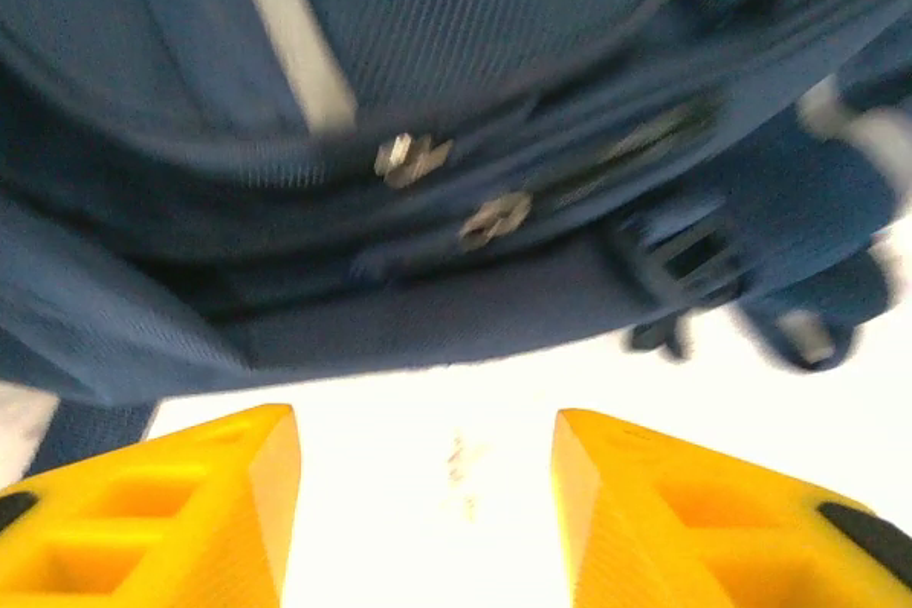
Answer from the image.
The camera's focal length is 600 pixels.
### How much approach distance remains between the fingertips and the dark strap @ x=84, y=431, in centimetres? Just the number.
4.8

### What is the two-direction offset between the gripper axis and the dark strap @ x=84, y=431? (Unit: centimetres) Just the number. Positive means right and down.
[-9.5, 5.1]

